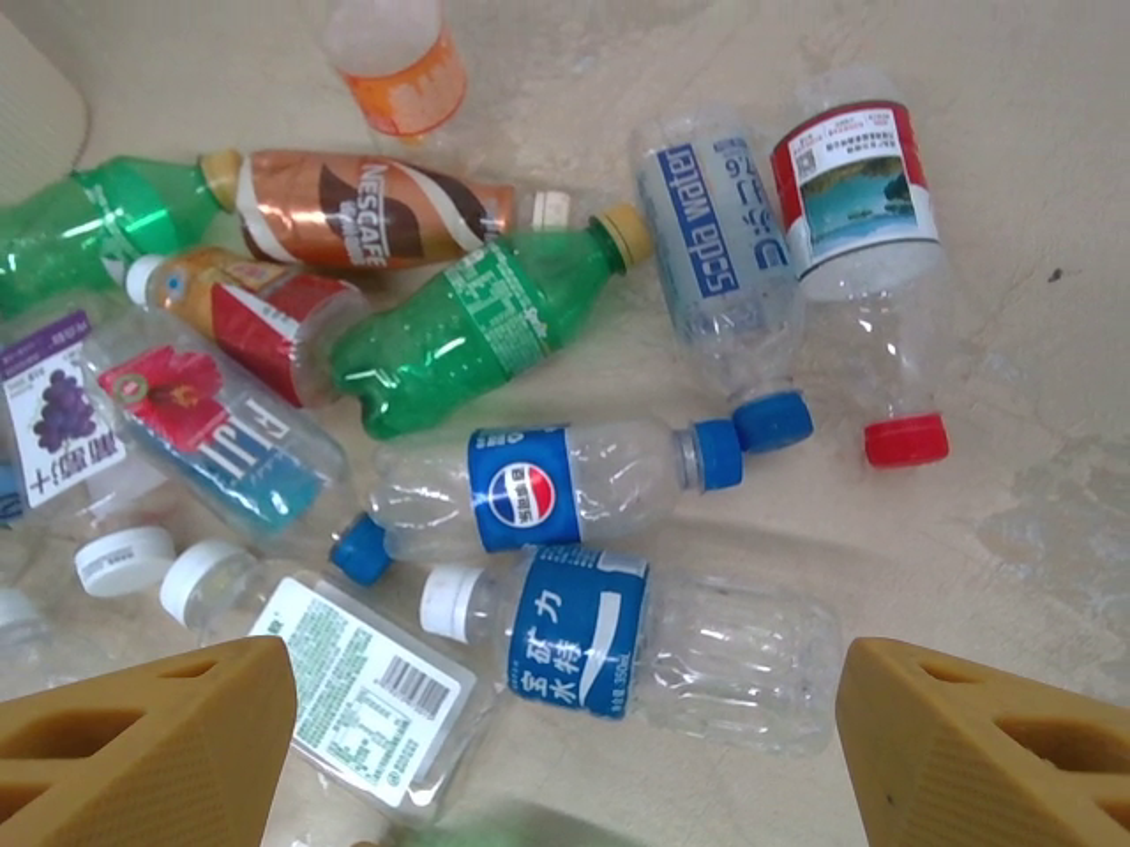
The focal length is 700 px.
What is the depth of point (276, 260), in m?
0.35
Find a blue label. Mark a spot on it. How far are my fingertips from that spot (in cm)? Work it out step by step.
Where the fingertips would meet: pixel (566, 670), depth ≈ 9.4 cm
Blue label: pixel (578, 618), depth ≈ 25.5 cm
Forward = object depth − fingertip depth = 25.5 − 9.4 = 16.1 cm
Right of the fingertips ≈ 0.6 cm
Down from the fingertips ≈ 3.9 cm
Total distance = √(forward² + right² + down²) = √(16.1² + 0.6² + 3.9²) = 16.6 cm
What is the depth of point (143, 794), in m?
0.06
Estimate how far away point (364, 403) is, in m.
0.32
